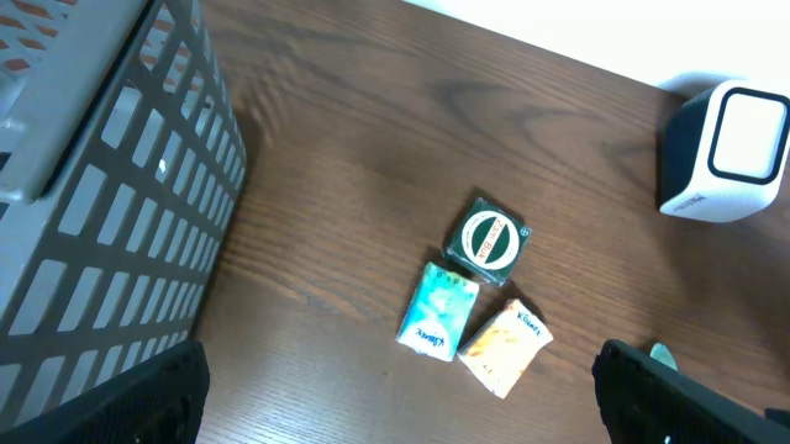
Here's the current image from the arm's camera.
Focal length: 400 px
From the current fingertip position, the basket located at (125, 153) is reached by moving 113 millimetres to the left, 25 millimetres up and 90 millimetres forward.
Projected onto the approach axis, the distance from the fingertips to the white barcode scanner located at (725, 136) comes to 299 millimetres.
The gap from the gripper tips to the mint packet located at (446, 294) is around 265 millimetres.
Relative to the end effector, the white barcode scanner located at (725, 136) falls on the right.
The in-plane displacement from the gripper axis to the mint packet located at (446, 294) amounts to 43 millimetres to the right and 141 millimetres down.
